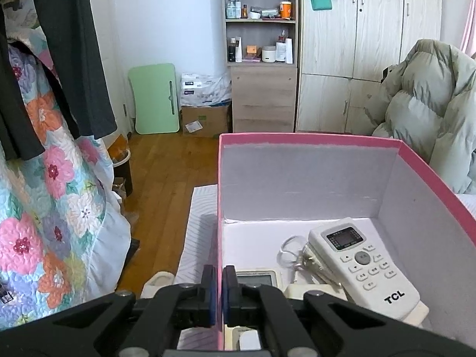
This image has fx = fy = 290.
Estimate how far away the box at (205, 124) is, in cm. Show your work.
Actual size ≈ 24.0 cm
Endpoints: (205, 106), (205, 137)
Size in pixels = 137 - 106 = 31 px
Depth = focal length · actual size / size in pixels = 290 · 24.0 / 31 = 224.5 cm
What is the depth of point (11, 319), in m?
0.558
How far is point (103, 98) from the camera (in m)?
0.688
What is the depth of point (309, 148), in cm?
27.3
